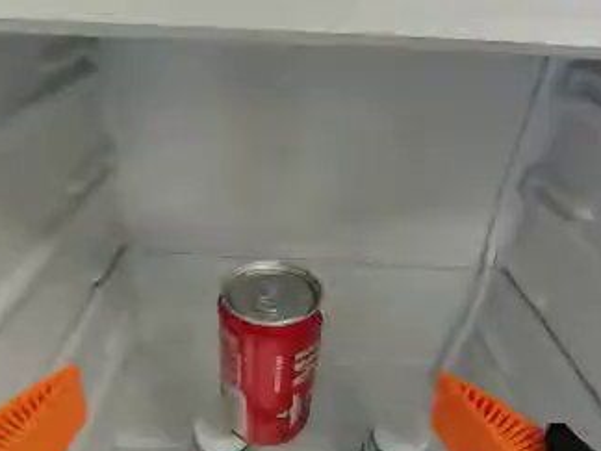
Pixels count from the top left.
<question>Before I do anything, I need to know how wide the red can is. Give it in centimeters.</question>
<answer>5.4</answer>
<question>Need to know how long the red can is before moving on. Give it in centimeters.</question>
<answer>11.0</answer>
